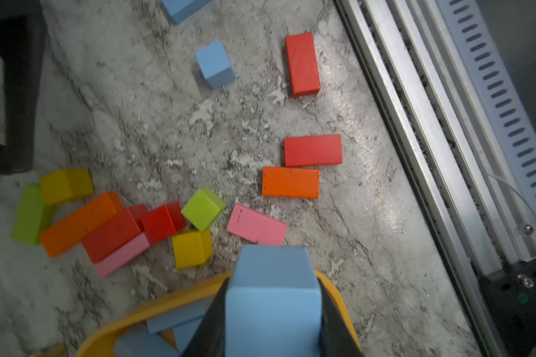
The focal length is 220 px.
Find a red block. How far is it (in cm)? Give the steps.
Position in the image: (122, 228)
Edge pixels: (109, 220), (125, 243)
Size in pixels = √((125 - 109)² + (243 - 220)²) = 28 px
True size ≈ 2.7 cm
Depth = focal length · true size / size in pixels = 220 · 2.7 / 28 = 21.2 cm
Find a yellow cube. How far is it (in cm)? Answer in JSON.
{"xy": [190, 243], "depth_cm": 22.0}
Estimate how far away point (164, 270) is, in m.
0.25
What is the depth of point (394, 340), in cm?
23.8
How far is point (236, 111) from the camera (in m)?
0.25
